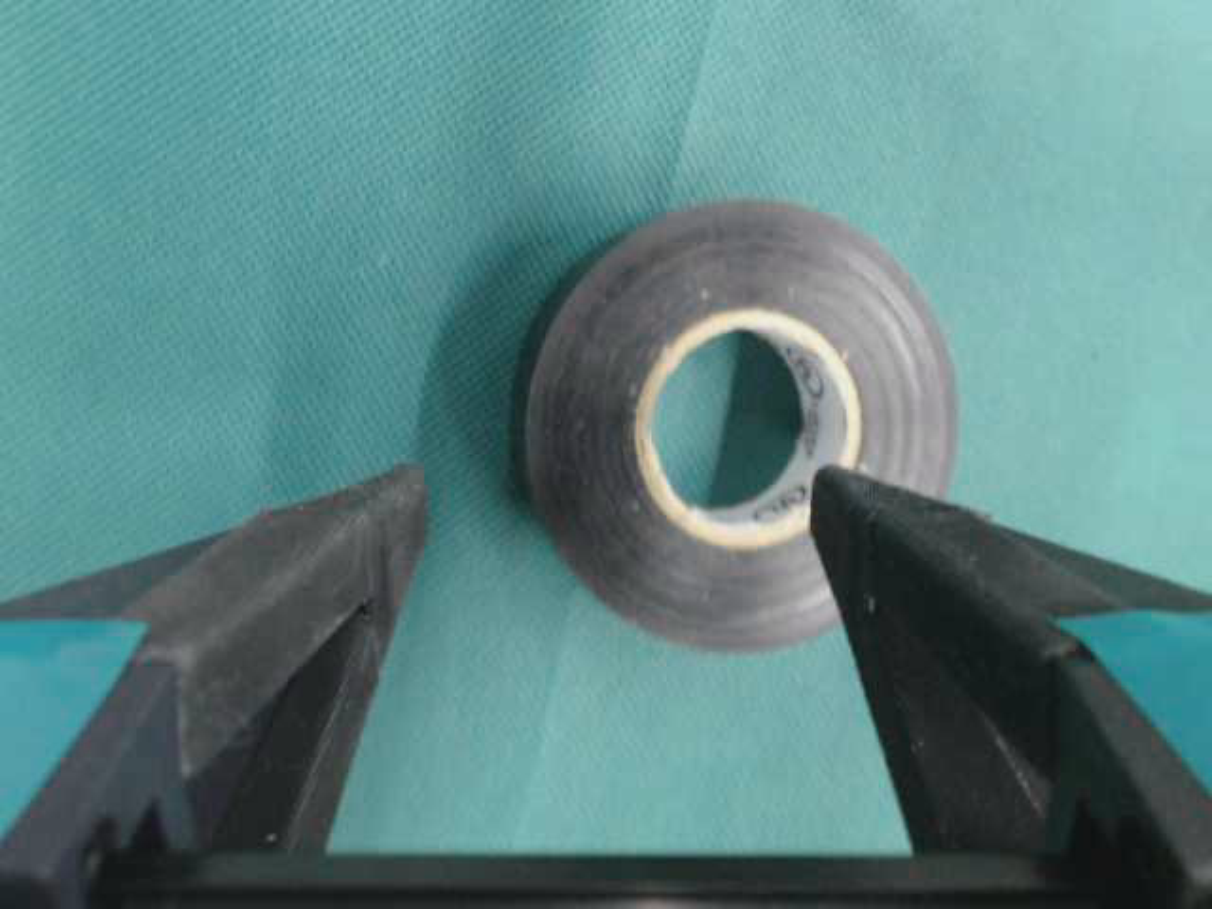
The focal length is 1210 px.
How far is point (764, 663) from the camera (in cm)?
21.3
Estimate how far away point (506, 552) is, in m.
0.200
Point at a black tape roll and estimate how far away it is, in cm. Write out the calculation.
Location: (726, 578)
Opposite edges: (593, 589), (877, 246)
Size in the image = √((877 - 593)² + (589 - 246)²) = 445 px
Physical size ≈ 7.0 cm
Depth = focal length · physical size / size in the image = 1210 · 7.0 / 445 = 19.0 cm
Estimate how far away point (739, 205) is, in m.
0.185
